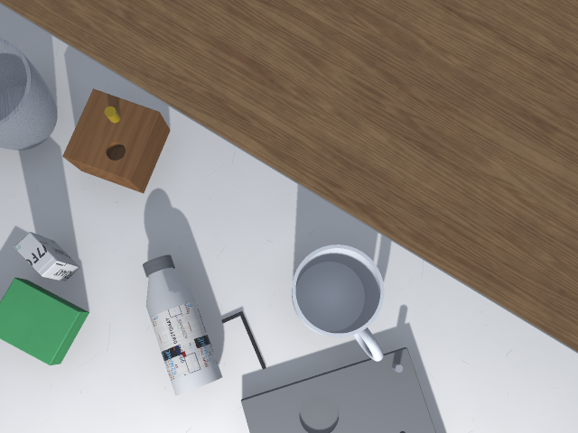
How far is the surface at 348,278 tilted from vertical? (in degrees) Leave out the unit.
90

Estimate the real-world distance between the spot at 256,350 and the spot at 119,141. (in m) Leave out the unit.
0.253

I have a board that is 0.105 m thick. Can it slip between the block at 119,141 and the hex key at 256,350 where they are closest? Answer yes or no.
yes

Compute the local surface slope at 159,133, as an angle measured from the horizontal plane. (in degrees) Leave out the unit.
90

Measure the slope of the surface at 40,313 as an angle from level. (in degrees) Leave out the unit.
0

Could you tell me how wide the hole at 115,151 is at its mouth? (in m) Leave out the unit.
0.019

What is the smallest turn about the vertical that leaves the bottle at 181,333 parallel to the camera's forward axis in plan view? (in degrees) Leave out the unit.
22

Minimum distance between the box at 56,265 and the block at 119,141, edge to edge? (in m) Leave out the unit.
0.080

